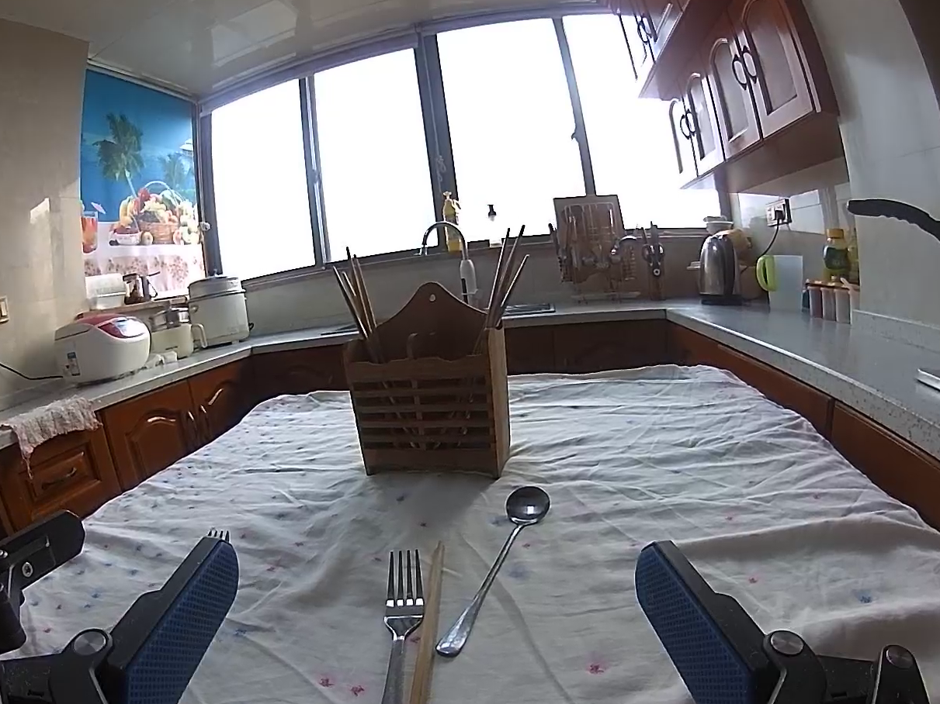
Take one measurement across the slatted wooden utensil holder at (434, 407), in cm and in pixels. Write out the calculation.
Physical size ≈ 19.1 cm
Edges: (420, 286), (431, 470)
Size in the image = √((431 - 420)² + (470 - 286)²) = 184 px
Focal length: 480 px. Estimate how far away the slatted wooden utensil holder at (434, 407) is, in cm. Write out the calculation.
Depth = focal length · physical size / size in the image = 480 · 19.1 / 184 = 49.8 cm
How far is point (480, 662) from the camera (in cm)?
22.0
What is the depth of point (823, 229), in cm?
104.5
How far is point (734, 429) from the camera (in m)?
0.457
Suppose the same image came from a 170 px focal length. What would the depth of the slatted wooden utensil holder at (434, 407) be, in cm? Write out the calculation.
Depth = focal length · physical size / size in the image = 170 · 19.1 / 184 = 17.6 cm
